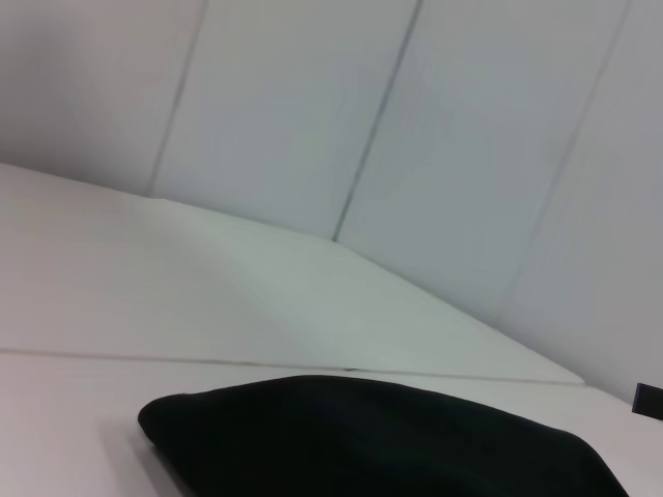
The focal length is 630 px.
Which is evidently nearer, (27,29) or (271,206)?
(27,29)

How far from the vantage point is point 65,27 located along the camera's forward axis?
841mm

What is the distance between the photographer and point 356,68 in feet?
3.720

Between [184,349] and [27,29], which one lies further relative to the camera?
[27,29]

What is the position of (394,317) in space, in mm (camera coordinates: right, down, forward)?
(88, 82, 796)

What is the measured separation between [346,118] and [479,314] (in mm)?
428

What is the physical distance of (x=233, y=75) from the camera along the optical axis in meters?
1.013

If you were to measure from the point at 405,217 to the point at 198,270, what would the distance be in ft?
1.760

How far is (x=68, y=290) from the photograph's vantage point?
488 millimetres

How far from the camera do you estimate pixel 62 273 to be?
0.519 m

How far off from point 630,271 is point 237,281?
0.531 metres

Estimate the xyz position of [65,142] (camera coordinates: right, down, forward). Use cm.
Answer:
(-36.4, -15.5, 89.6)

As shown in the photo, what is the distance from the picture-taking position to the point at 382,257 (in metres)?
1.150

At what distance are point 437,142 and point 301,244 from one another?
11.63 inches

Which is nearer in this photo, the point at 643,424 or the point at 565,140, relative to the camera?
the point at 643,424

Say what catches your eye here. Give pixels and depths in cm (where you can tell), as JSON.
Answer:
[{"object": "shirt", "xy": [383, 440]}, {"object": "bench", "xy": [125, 281], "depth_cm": 55.9}]

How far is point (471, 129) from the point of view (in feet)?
3.441

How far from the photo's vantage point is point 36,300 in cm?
44.6
